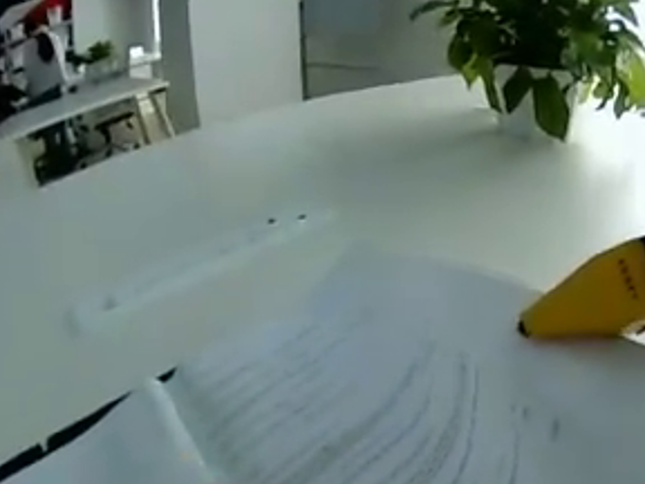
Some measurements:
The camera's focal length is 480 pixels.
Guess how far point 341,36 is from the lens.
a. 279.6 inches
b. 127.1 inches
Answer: b
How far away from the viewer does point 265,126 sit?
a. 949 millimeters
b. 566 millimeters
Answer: a
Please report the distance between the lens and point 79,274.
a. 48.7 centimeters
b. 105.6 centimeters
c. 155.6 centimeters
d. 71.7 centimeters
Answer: a
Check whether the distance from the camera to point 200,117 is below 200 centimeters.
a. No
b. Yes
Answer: a
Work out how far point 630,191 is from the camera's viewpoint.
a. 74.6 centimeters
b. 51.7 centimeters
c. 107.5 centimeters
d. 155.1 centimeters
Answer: b
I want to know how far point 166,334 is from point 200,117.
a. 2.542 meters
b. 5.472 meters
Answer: a
